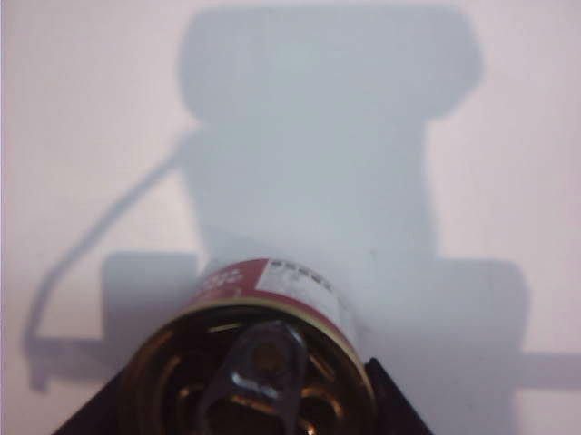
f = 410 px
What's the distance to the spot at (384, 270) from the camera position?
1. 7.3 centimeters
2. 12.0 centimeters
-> 2. 12.0 centimeters
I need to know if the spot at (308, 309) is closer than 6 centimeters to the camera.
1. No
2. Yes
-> 1. No
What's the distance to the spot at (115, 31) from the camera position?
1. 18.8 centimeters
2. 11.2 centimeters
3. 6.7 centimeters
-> 2. 11.2 centimeters
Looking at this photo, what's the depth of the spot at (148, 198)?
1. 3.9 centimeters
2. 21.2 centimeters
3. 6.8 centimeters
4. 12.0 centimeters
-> 4. 12.0 centimeters
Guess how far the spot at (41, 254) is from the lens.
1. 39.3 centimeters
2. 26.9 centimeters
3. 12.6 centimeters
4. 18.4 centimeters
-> 3. 12.6 centimeters
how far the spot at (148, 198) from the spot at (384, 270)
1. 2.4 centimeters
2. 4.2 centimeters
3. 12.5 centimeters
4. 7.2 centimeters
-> 4. 7.2 centimeters
